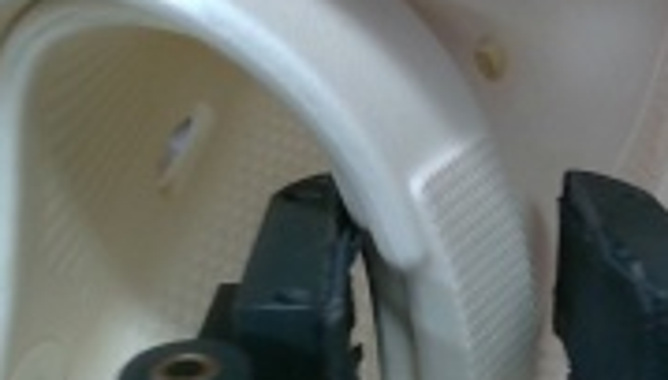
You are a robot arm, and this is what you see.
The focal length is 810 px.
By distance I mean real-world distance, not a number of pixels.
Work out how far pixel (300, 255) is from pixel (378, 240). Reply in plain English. Just about 9 mm.
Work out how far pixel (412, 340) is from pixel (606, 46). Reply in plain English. Just about 75 mm.
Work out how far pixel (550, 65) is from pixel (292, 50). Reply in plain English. Just about 69 mm.
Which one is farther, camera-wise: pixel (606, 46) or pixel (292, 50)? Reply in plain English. Pixel (606, 46) is deeper.
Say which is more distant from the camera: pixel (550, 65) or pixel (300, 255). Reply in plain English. Pixel (550, 65) is further away.
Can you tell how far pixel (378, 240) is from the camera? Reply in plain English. Estimated at 87 mm.
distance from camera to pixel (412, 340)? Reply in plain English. Depth: 89 mm.
